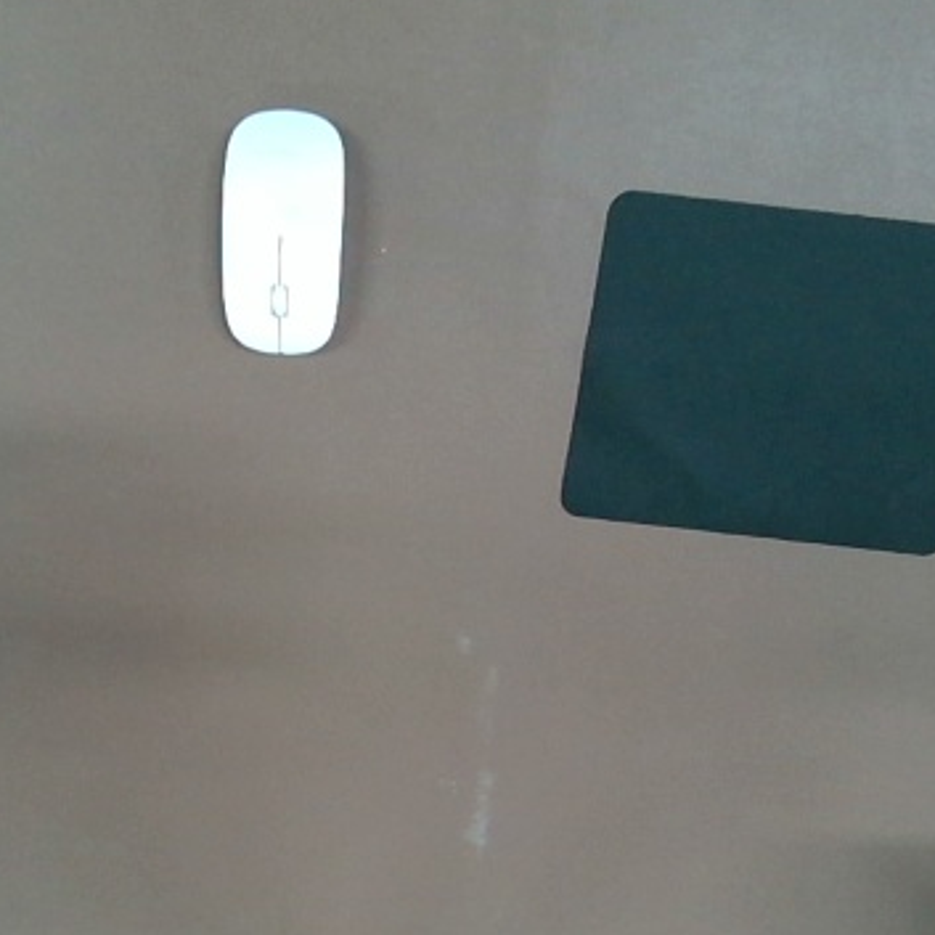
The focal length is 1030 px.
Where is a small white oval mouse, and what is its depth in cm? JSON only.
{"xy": [284, 170], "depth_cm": 48.2}
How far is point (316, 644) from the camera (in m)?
0.582
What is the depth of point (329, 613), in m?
0.575
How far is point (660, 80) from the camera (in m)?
0.476
